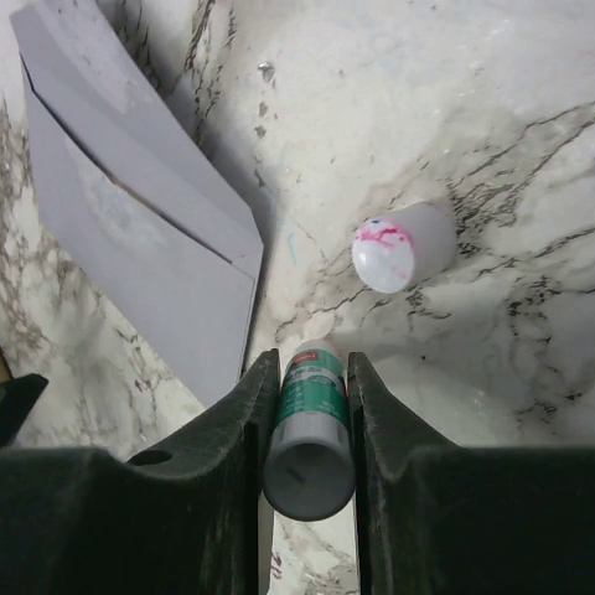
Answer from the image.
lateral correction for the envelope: left
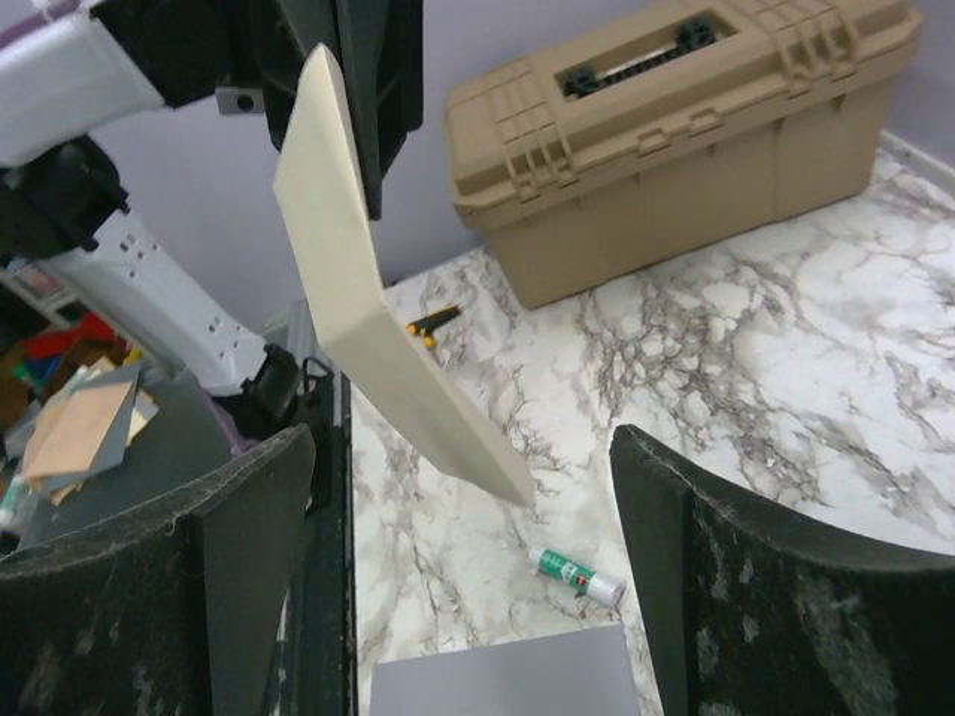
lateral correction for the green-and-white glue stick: right
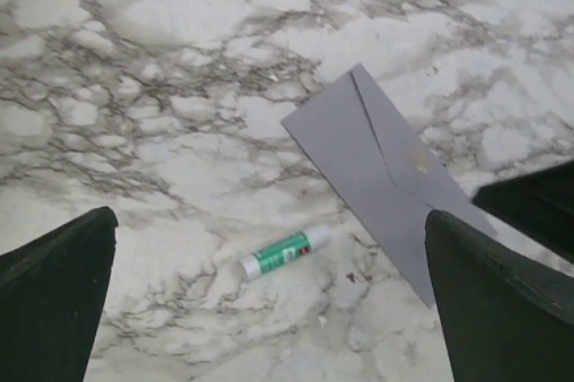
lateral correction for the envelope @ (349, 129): right
